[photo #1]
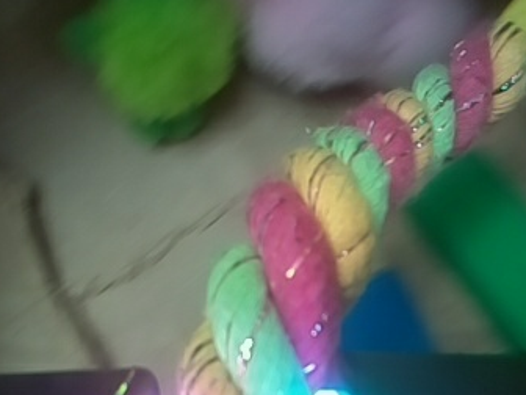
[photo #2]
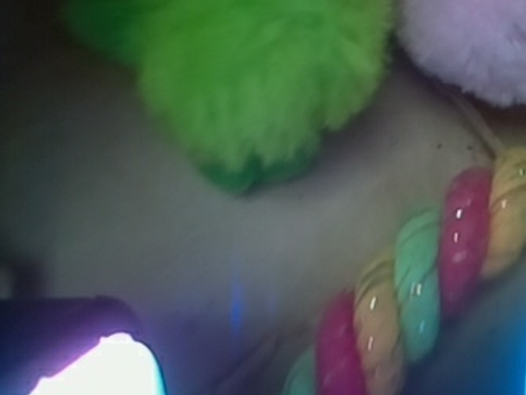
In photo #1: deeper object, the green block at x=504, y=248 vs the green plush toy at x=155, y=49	green block
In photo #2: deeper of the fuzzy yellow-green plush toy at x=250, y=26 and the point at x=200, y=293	point at x=200, y=293
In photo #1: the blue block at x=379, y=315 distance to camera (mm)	163
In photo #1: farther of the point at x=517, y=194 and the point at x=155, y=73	point at x=517, y=194
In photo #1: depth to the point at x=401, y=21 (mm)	143
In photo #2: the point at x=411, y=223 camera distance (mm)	89
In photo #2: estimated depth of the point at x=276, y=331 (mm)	104
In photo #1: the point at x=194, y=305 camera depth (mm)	165
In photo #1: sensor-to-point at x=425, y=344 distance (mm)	164
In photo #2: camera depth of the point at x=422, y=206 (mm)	105
